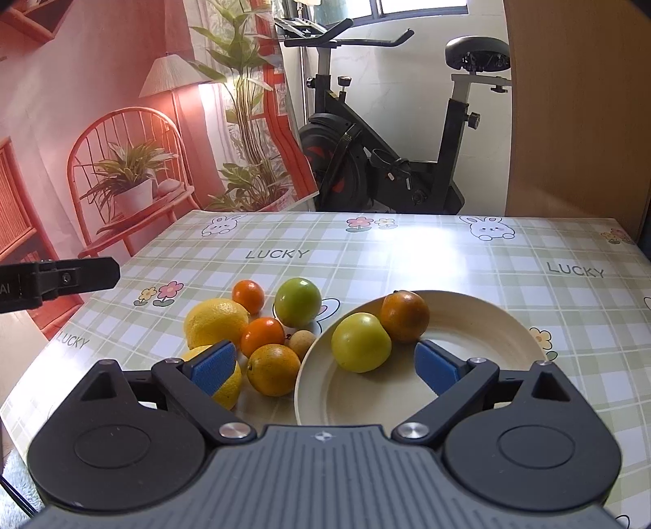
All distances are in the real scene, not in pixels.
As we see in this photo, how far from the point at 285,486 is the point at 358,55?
59.89 inches

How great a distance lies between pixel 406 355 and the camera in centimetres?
24.4

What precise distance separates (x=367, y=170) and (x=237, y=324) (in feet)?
3.447

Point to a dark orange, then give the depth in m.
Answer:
(405, 315), 0.236 m

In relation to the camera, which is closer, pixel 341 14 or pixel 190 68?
pixel 190 68

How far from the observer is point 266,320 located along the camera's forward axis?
10.38 inches

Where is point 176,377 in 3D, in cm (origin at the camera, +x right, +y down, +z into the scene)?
(-4.2, 3.1, 7.6)

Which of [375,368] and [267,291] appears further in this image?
[267,291]

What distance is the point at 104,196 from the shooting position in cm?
70.6

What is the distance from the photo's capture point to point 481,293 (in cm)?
29.2

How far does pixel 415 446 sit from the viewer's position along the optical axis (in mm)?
52

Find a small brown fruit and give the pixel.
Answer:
[302,339]

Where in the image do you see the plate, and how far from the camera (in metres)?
(468, 326), 0.245 metres

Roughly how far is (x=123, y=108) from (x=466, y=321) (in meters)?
0.967

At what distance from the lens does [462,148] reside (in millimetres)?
1114

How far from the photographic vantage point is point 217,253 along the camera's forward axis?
0.453 meters

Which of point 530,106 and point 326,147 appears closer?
point 530,106

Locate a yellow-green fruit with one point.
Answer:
[361, 343]

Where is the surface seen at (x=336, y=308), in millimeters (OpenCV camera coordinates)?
(15, 41, 314)

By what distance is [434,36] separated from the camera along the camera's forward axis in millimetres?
877

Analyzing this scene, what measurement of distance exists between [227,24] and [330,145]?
0.656 m
